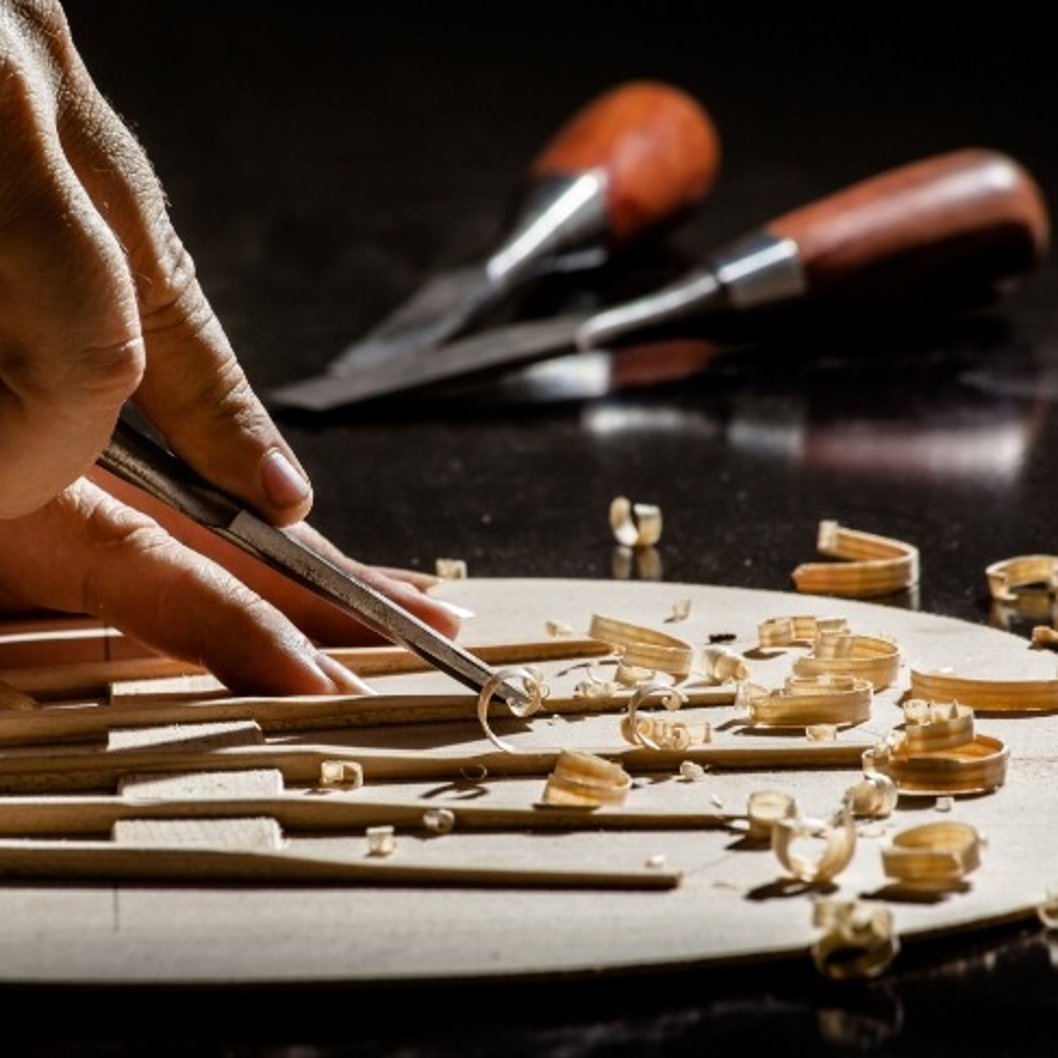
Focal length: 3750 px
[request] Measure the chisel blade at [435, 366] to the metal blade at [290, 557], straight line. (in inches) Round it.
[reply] Approximately 11 in.
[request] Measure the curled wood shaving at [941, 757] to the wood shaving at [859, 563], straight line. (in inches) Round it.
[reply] Approximately 6 in.
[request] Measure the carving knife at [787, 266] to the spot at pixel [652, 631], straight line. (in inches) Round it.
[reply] Approximately 12 in.
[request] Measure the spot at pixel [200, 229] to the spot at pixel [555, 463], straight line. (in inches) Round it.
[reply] Approximately 12 in.
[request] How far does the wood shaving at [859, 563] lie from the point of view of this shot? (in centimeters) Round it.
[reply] 81 cm.
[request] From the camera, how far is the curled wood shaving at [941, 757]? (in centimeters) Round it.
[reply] Looks like 67 cm.
